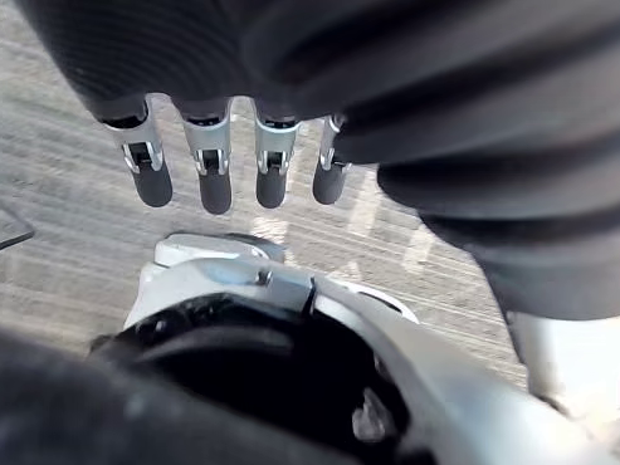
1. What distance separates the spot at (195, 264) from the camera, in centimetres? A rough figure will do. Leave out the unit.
15
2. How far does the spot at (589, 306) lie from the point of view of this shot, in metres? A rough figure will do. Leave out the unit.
0.08
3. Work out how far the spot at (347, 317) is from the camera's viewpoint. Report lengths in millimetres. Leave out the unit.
97
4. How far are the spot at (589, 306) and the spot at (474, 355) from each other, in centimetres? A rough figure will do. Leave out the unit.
78
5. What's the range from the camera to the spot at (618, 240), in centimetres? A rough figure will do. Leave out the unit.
6
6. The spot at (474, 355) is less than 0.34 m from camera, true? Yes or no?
No
